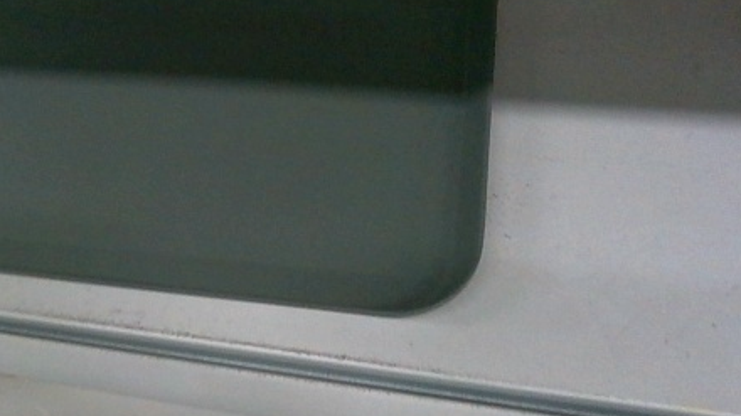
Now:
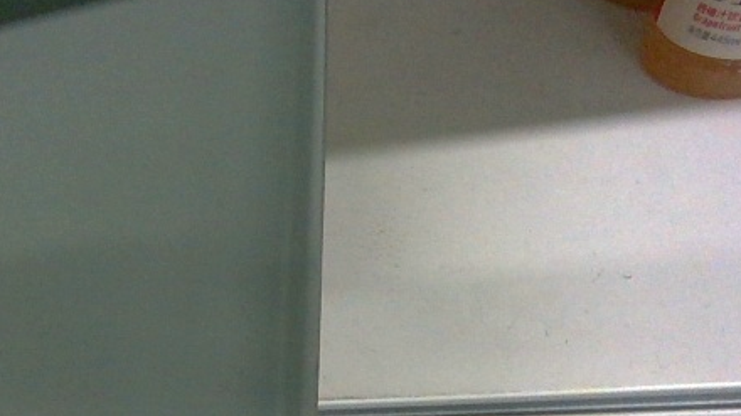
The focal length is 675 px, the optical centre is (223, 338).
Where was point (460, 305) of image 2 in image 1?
[575, 294]
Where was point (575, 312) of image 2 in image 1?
[700, 324]
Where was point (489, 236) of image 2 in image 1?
[617, 226]
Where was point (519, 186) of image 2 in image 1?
[657, 178]
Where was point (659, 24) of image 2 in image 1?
out of view
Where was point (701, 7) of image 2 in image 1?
out of view
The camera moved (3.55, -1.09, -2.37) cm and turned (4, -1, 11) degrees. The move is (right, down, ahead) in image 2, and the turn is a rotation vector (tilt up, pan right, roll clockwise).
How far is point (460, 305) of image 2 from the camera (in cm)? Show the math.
Match in image 1: (575, 294)
Lens distortion: small
With the camera's turn undone = (575, 294) rotated by (-4, 1, -11) degrees = (578, 273)
Disparity in x = 578 − 460 = 118 px
Pixels from centre = 578 − 223 = 355 px
Depth = (focal length × move right − pixels from centre × move ahead) / disparity = (675 × 3.55 − 355 × (-2.37)) / 118 = (2396.25 − (-841.35)) / 118 = 3237.6 / 118 = 27.4 cm
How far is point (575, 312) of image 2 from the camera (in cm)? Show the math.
Match in image 1: (700, 324)
Lens distortion: small
With the camera's turn undone = (700, 324) rotated by (-4, 1, -11) degrees = (709, 278)
Disparity in x = 709 − 575 = 134 px
Pixels from centre = 709 − 223 = 486 px
Depth = (focal length × move right − pixels from centre × move ahead) / disparity = (675 × 3.55 − 486 × (-2.37)) / 134 = (2396.25 − (-1151.82)) / 134 = 3548.07 / 134 = 26.5 cm
